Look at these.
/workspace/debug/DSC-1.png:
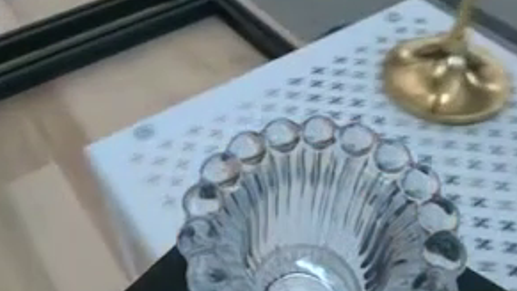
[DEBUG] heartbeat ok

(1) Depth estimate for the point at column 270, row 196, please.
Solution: Roughly 9.6 cm from the viewpoint.
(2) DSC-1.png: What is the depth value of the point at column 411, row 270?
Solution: The depth is 8.3 cm.
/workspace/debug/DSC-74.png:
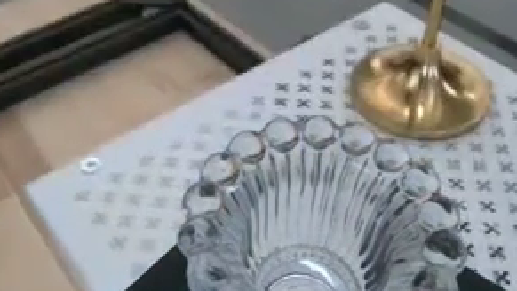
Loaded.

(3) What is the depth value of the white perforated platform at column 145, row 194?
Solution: The white perforated platform at column 145, row 194 sits about 24.5 cm away.
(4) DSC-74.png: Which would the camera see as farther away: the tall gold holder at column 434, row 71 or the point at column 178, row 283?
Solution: It's the tall gold holder at column 434, row 71.
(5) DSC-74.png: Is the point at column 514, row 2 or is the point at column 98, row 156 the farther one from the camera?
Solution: I'd go with the point at column 514, row 2.
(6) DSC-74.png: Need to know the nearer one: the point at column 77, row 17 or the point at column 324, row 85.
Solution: The point at column 324, row 85 is the nearer one.
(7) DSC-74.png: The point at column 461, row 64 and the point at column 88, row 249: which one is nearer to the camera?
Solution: The point at column 88, row 249 is closest.
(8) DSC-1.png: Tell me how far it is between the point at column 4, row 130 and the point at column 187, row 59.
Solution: I'd say 18.2 cm.
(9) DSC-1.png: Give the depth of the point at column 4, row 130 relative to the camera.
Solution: About 50.4 cm.
